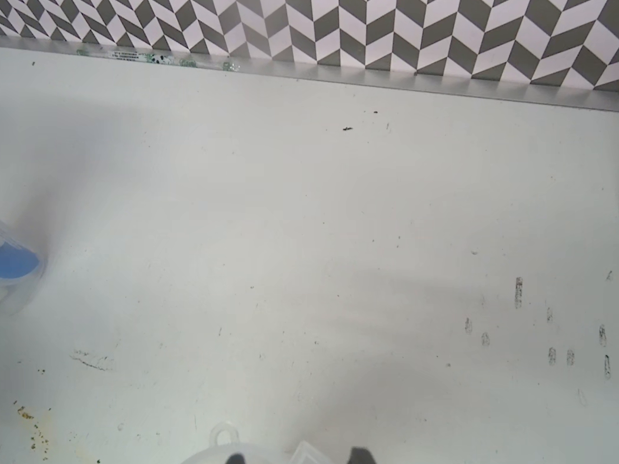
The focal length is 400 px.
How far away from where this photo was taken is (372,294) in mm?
289

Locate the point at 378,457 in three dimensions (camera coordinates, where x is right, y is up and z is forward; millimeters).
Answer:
(42, -130, 241)

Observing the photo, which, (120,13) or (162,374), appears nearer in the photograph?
(162,374)

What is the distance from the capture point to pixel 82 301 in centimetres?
30.0

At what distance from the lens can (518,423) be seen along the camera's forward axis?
246mm

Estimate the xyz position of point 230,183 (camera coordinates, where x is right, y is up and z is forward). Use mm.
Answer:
(-69, 39, 344)

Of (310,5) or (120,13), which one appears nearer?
(310,5)

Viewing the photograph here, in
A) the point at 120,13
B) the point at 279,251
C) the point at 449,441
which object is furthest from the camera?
the point at 120,13

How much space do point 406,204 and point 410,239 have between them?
0.095ft

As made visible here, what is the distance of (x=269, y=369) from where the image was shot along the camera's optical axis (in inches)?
10.56

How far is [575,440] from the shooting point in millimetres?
240

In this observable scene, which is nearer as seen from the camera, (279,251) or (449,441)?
(449,441)

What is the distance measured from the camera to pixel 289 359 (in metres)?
0.270

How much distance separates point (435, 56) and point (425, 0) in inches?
1.86

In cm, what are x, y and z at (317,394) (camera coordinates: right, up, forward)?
(0.5, -10.2, 25.9)

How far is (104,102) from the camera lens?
406 millimetres

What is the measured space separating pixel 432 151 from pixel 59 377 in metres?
0.338

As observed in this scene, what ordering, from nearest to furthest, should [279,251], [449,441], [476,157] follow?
[449,441] → [279,251] → [476,157]

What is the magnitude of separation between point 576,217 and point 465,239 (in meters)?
0.080

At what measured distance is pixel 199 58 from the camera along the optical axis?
1.393ft

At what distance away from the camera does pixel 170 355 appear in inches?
10.87

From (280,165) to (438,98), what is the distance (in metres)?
0.150

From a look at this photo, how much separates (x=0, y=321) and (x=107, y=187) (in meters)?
0.136
